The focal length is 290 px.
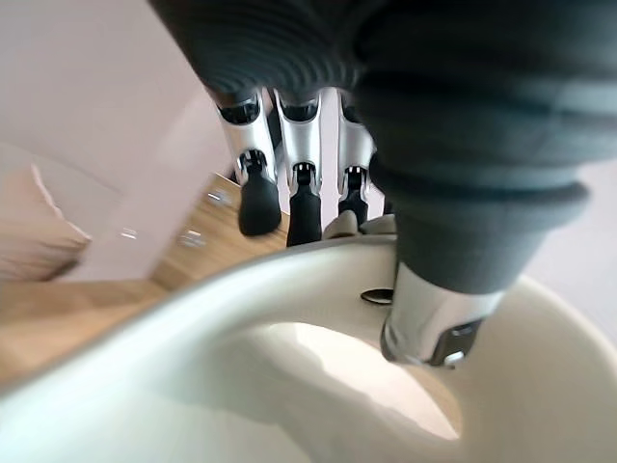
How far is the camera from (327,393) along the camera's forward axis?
0.355ft

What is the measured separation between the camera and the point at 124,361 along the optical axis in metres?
0.064

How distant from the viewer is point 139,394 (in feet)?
0.221

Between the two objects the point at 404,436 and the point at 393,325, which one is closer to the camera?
the point at 393,325

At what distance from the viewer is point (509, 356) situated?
78 millimetres

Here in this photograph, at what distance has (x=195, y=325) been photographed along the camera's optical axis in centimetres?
6.9

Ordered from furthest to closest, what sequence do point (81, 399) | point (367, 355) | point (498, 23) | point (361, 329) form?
point (367, 355) > point (361, 329) > point (81, 399) > point (498, 23)

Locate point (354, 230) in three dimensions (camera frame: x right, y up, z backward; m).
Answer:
(0.011, 0.003, -0.086)

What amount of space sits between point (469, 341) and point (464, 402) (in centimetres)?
4.5

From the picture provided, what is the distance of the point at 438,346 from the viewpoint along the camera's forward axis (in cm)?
6.7

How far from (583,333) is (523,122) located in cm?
6.1

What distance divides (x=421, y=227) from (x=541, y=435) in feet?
0.249

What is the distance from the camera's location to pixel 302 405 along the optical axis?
0.331ft

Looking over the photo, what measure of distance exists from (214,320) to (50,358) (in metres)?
0.050

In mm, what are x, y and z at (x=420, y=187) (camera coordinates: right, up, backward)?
(17, 9, -49)

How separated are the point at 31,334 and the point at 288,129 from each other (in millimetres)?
125

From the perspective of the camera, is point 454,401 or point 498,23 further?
point 454,401

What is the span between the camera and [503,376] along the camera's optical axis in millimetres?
82

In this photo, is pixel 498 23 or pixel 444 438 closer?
pixel 498 23

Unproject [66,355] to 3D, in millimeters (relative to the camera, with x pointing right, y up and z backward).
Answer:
(-53, -24, -61)

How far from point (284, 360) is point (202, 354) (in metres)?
0.034

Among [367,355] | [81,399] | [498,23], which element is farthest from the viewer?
[367,355]

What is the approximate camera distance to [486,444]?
9.4 centimetres
